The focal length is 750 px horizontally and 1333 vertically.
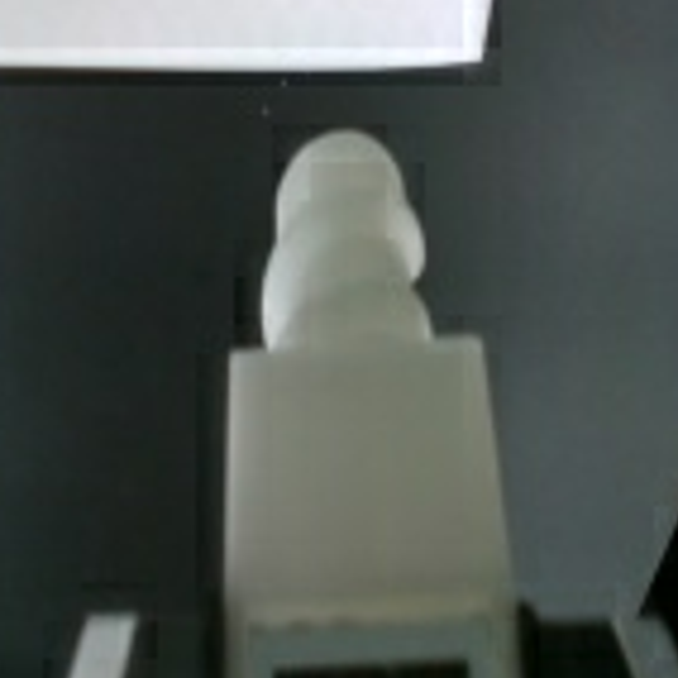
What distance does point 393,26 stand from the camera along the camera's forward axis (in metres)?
0.205

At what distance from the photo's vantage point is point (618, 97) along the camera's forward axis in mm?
259

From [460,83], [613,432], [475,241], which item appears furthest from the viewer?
[613,432]

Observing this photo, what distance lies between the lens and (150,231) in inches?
10.69

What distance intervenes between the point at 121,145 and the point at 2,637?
20.6cm

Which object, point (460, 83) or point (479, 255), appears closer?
point (460, 83)

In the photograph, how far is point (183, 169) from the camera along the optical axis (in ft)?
0.853

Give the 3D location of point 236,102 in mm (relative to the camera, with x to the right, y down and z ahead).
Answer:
(-34, -44, 249)

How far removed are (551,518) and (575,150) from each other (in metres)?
0.135

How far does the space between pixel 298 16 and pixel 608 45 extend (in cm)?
11.1

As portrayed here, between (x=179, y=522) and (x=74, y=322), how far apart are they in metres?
0.087

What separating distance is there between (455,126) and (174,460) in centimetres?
15.2

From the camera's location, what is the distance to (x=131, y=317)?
291mm

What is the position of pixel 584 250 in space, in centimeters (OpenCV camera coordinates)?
(9.4, -1.9, 29.1)

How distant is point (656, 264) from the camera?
298 millimetres

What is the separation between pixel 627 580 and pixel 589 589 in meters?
0.019

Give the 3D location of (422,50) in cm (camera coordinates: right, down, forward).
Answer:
(2.3, -4.5, 20.9)

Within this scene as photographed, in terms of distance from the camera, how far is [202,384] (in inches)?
12.22

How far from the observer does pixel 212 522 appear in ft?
1.164

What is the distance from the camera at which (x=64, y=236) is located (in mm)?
270

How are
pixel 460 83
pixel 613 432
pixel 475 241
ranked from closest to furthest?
pixel 460 83 < pixel 475 241 < pixel 613 432

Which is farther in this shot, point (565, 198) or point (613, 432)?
point (613, 432)
